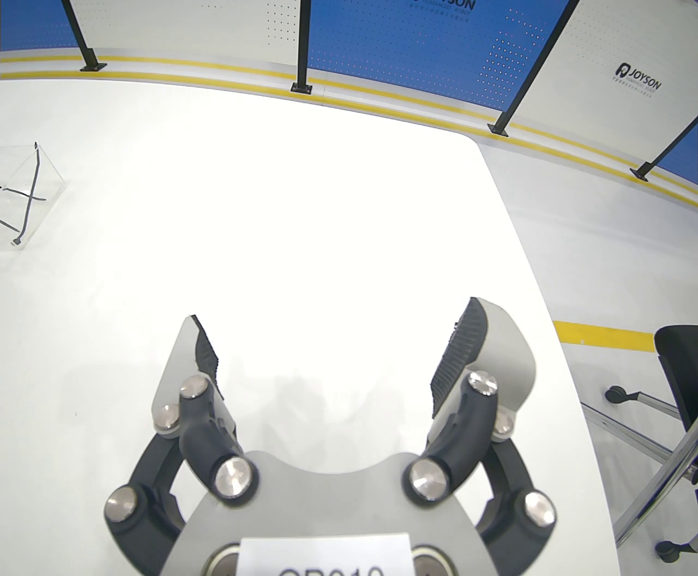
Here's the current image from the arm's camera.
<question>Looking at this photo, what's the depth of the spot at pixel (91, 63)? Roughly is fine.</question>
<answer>179 centimetres</answer>
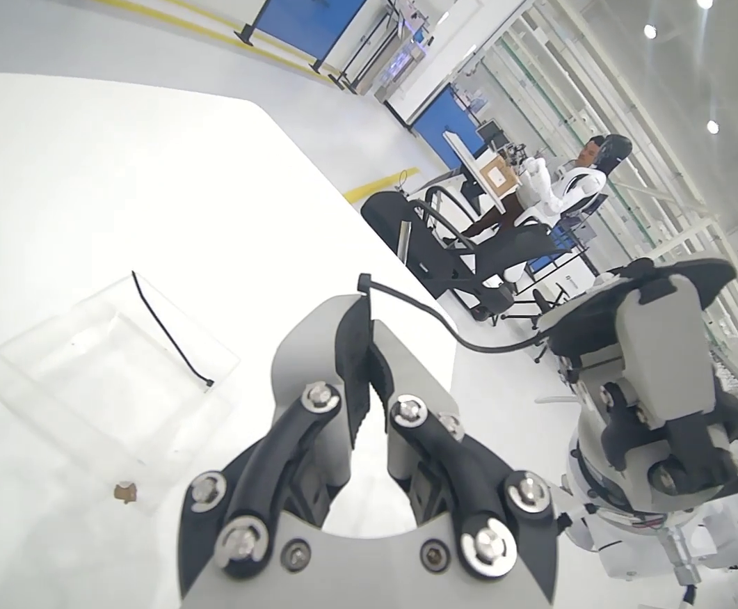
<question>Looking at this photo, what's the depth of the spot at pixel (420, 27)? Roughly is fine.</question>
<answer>430 centimetres</answer>
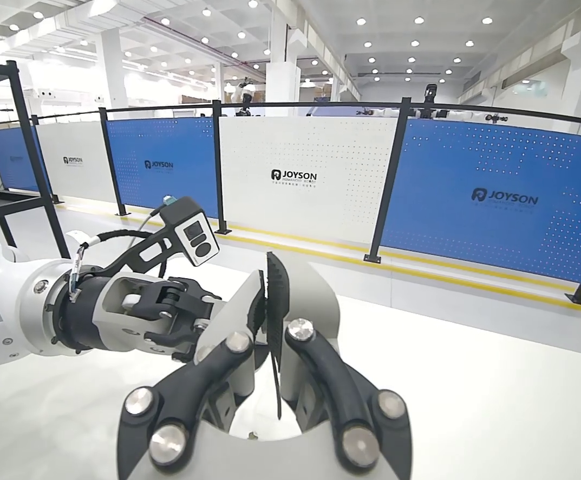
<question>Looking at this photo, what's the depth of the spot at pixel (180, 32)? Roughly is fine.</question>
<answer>496 centimetres</answer>
